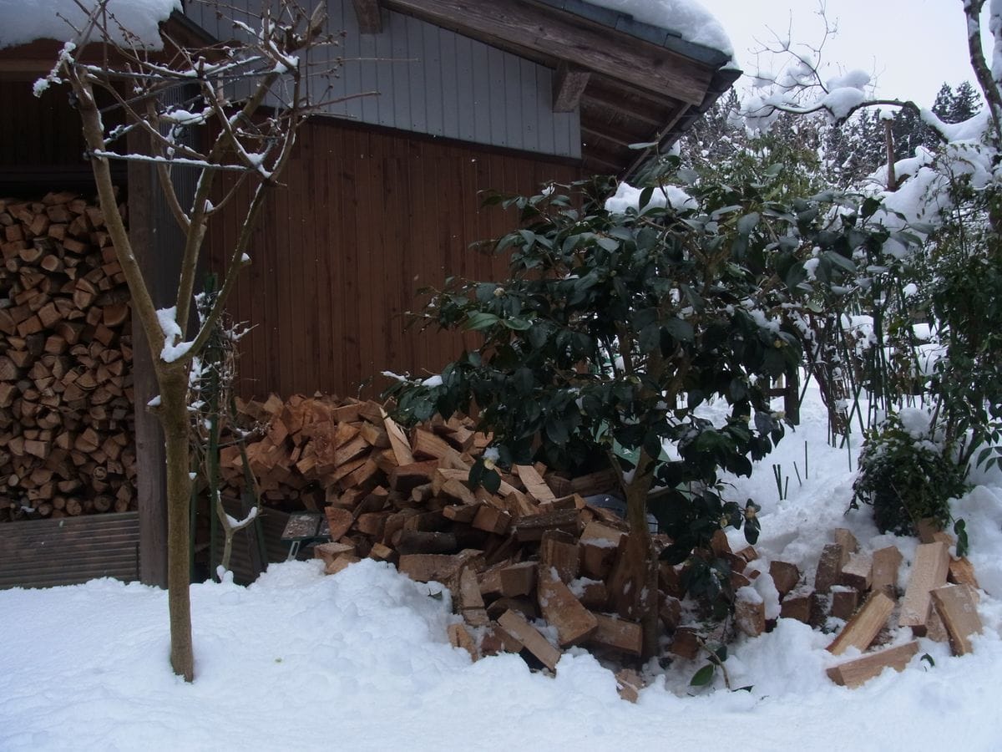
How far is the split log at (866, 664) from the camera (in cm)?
279.1
